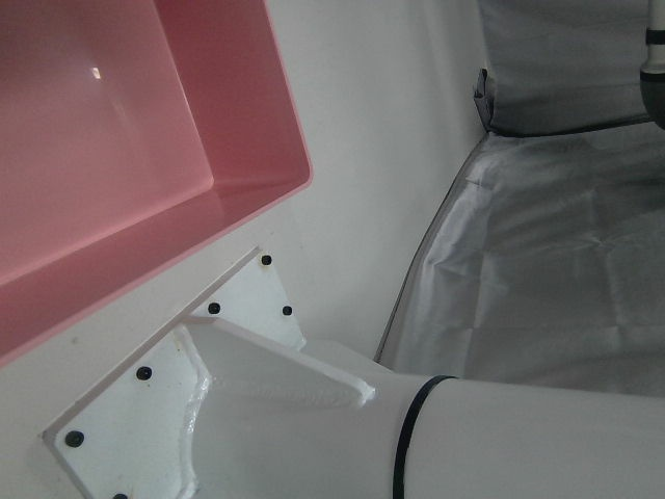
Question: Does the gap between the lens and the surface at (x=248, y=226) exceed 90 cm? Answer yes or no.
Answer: no

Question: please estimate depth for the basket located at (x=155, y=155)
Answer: ~38.0 cm

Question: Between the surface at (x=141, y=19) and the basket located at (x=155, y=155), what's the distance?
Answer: ~10.6 cm

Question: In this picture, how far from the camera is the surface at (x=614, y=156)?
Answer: ~102.8 cm

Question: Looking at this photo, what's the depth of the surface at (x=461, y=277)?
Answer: ~79.1 cm

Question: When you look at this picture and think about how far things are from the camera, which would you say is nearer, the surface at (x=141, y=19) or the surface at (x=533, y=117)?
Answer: the surface at (x=141, y=19)

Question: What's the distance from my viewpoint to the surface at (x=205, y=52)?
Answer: ~38.6 cm

